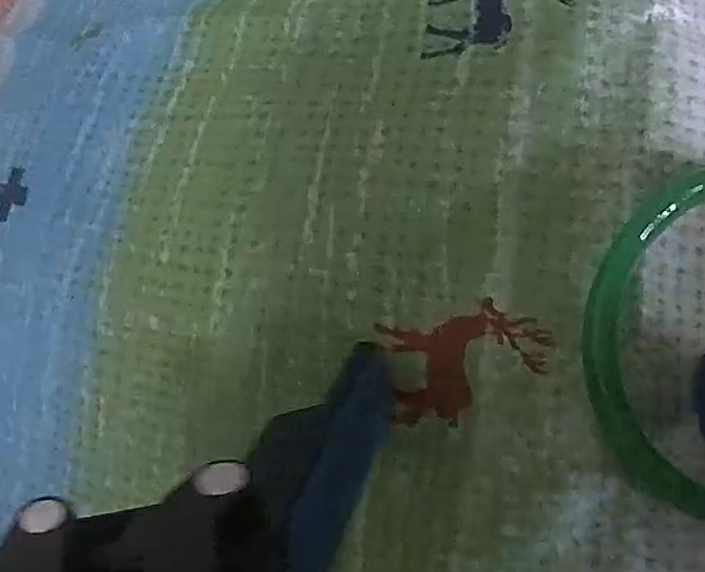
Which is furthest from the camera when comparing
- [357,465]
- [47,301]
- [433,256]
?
[47,301]

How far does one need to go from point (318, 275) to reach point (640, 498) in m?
0.078

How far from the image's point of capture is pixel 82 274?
157 millimetres

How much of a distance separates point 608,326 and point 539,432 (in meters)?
0.024

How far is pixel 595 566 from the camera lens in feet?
0.344

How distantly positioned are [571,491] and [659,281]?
4.5 cm

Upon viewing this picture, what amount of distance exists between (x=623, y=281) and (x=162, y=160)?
0.115 metres

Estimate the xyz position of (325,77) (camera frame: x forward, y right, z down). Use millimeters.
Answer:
(153, -8, -50)

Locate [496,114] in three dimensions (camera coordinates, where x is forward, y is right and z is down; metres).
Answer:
(0.136, 0.031, -0.038)

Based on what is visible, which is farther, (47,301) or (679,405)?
(47,301)

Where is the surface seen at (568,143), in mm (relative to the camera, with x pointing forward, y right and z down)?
(129, 46, -30)

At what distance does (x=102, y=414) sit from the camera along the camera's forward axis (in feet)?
0.473

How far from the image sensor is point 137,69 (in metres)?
0.174

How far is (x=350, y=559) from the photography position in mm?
119

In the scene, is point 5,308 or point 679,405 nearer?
point 679,405

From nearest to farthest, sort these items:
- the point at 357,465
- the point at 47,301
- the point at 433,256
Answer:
the point at 357,465 < the point at 433,256 < the point at 47,301

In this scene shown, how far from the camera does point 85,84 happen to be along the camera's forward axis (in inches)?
7.05

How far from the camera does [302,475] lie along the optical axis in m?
0.086

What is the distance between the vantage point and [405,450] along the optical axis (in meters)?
0.122

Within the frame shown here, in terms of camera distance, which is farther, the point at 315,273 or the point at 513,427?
the point at 315,273

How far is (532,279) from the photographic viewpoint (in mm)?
124

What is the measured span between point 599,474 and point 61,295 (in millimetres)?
134
